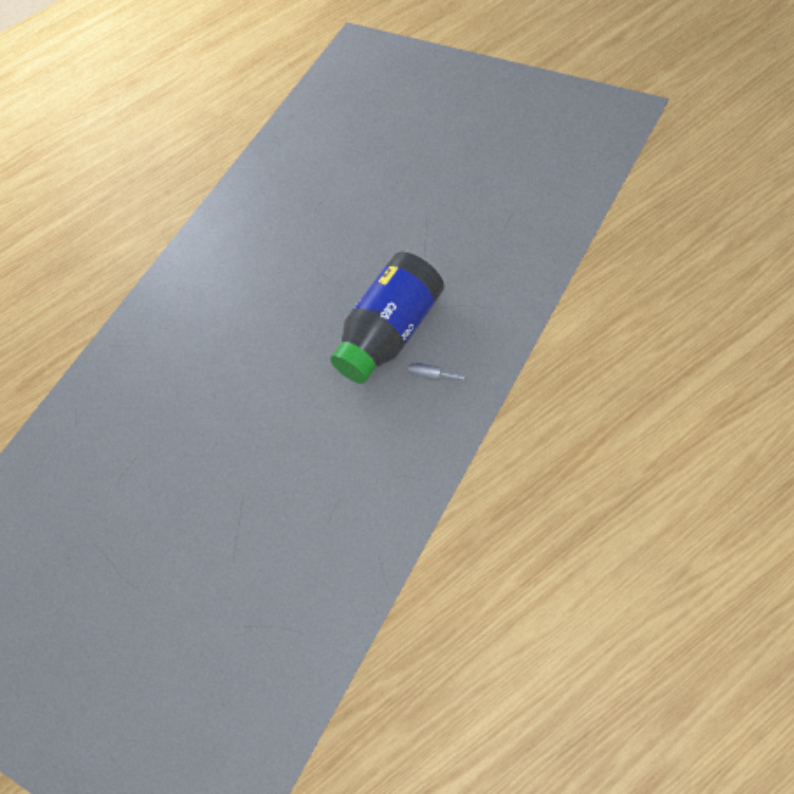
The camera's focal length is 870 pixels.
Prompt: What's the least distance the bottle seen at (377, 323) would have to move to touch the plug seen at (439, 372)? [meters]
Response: 0.011

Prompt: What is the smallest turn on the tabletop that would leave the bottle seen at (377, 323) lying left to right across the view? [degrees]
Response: 57

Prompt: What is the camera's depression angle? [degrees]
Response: 59

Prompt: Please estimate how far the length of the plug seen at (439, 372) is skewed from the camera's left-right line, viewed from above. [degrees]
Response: 18

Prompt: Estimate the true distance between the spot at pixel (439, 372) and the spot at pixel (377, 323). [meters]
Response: 0.056

